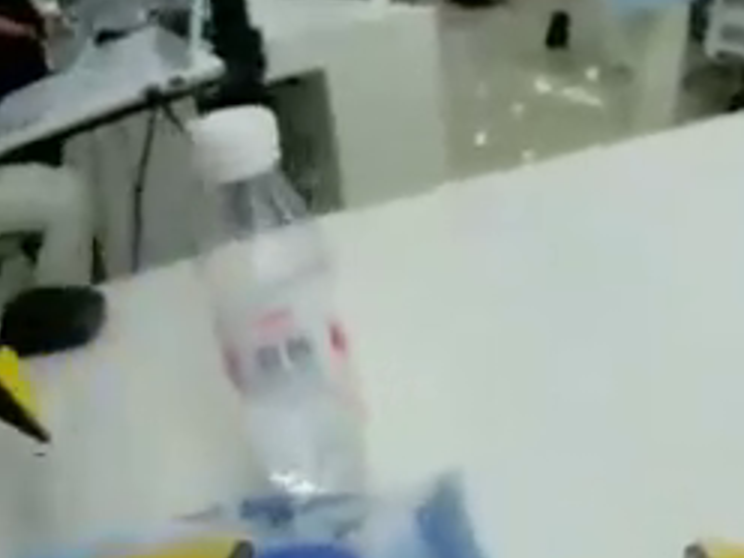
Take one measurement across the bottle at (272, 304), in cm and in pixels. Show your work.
Real span ≈ 4.8 cm
Edge pixels: (213, 318), (330, 291)
Span in pixels = sqrt((330 - 213)^2 + (318 - 291)^2) = 120 px
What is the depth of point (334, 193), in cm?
202.2
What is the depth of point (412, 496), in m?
0.27
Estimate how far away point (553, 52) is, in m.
4.58
